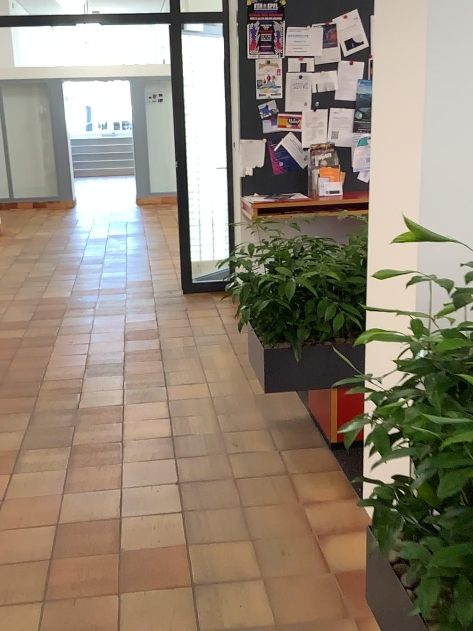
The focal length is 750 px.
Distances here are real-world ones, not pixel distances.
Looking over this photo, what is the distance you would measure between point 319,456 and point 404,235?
6.66 ft

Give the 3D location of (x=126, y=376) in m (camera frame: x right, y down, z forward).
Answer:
(-0.68, 0.37, 4.66)

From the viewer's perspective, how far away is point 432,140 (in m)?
2.26

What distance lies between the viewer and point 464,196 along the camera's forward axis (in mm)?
2313

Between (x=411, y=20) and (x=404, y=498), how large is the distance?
4.78 feet

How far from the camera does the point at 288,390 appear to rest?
352 centimetres

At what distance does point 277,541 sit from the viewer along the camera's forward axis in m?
2.87

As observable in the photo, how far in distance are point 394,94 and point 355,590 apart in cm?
166

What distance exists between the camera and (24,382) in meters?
4.57

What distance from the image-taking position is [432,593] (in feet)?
5.07

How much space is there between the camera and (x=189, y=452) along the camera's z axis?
3617 mm

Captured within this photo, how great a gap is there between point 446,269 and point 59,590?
1.68 meters

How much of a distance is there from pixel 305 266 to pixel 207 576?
1378mm

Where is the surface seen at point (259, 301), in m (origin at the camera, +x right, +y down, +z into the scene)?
(0.11, -0.06, 3.46)

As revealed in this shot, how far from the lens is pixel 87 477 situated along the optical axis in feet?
11.1

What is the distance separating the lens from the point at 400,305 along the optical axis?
1869mm

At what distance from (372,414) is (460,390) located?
28cm

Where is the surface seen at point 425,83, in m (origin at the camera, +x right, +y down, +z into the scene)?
(0.56, -0.69, 2.24)
